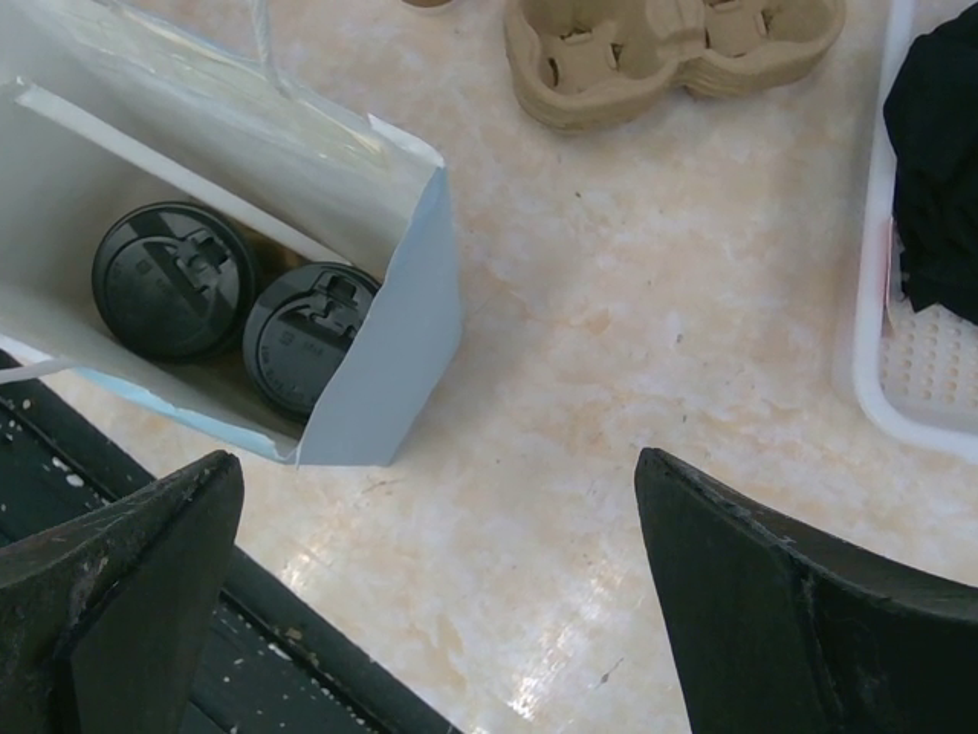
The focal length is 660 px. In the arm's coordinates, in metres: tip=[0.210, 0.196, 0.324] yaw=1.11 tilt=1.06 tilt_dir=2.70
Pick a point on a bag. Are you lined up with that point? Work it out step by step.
Bag: at (16, 118)
Going straight down, the gripper lands at: (457, 488)
Offset right in the picture: about -0.200 m
Offset up in the picture: about 0.160 m
Picture right, in the arm's axes = (cos(yaw), sin(yaw)) = (cos(1.11), sin(1.11)) = (0.445, 0.896)
Picture up, in the arm's axes = (-sin(yaw), cos(yaw)) = (-0.896, 0.445)
Move = offset right * picture right + offset up * picture up = -0.200 * (0.445, 0.896) + 0.160 * (-0.896, 0.445) = (-0.232, -0.108) m
New position = tip + move = (0.210, 0.196) + (-0.232, -0.108) = (-0.022, 0.088) m
Distance to move = sqrt((-0.232)^2 + (-0.108)^2) = 0.256 m
Lined up (within 0.02 m)? 0.256 >= 0.02, so no
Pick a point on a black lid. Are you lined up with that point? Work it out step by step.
Black lid: at (173, 274)
Going straight down, the gripper lands at: (457, 488)
Offset right in the picture: about -0.151 m
Offset up in the picture: about 0.109 m
Picture right, in the arm's axes = (cos(yaw), sin(yaw)) = (cos(1.11), sin(1.11)) = (0.445, 0.896)
Picture up, in the arm's axes = (-sin(yaw), cos(yaw)) = (-0.896, 0.445)
Move = offset right * picture right + offset up * picture up = -0.151 * (0.445, 0.896) + 0.109 * (-0.896, 0.445) = (-0.165, -0.087) m
New position = tip + move = (0.210, 0.196) + (-0.165, -0.087) = (0.045, 0.109) m
Distance to move = sqrt((-0.165)^2 + (-0.087)^2) = 0.187 m
Lined up (within 0.02 m)? 0.187 >= 0.02, so no
